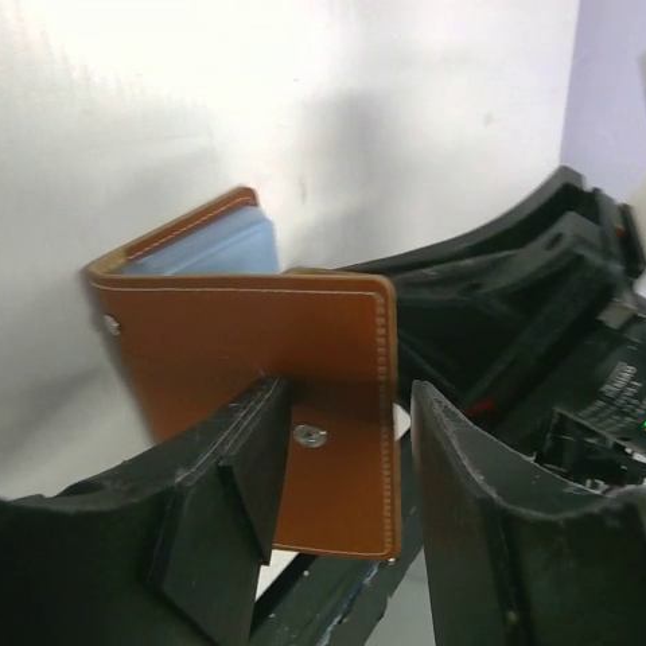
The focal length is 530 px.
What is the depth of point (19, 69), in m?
0.122
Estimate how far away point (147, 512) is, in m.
0.056
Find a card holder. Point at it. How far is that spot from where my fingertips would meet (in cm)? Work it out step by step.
Where the fingertips would meet: at (341, 379), depth ≈ 15.0 cm
Card holder: at (203, 315), depth ≈ 14.2 cm
Ahead = object depth - fingertip depth = 14.2 - 15.0 = -0.8 cm
Right of the fingertips ≈ -3.7 cm
Down from the fingertips ≈ -1.8 cm
Straight-line distance = √(ahead² + right² + down²) = √((-0.8)² + (-3.7)² + (-1.8)²) = 4.2 cm
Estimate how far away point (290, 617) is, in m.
0.285
